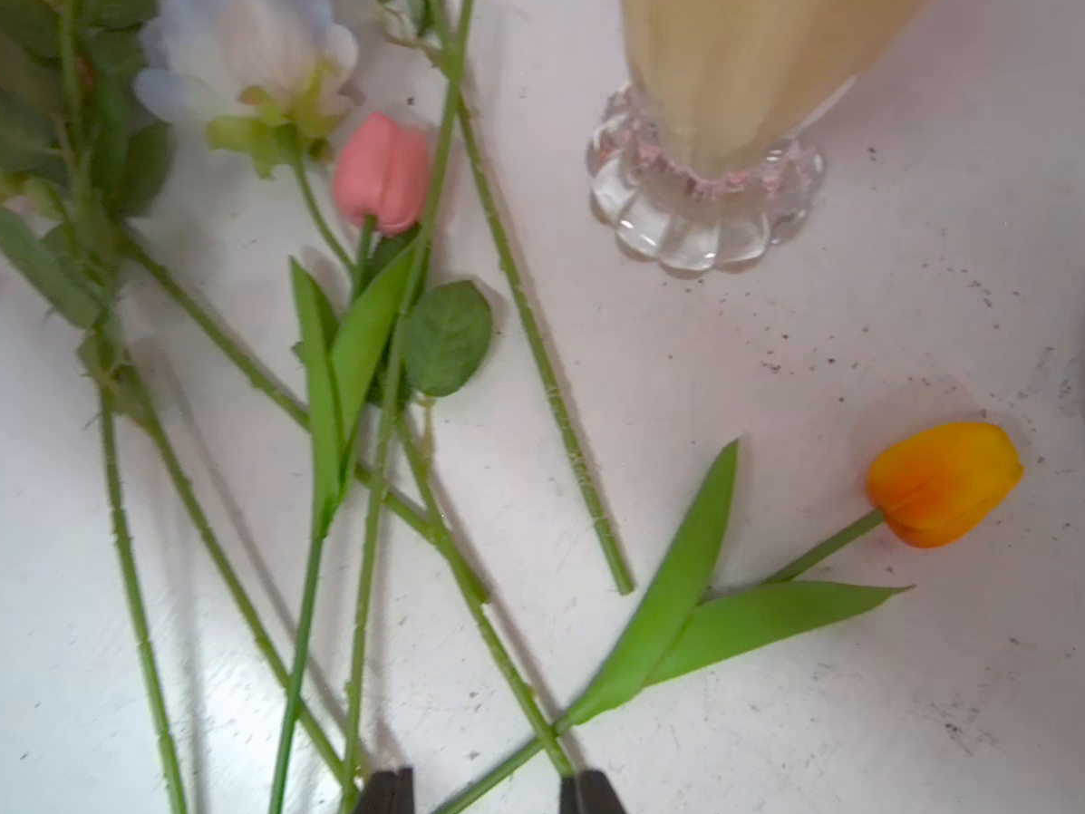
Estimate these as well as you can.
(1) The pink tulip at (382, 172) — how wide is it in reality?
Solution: 3.8 cm.
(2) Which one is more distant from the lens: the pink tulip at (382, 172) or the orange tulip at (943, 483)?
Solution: The pink tulip.
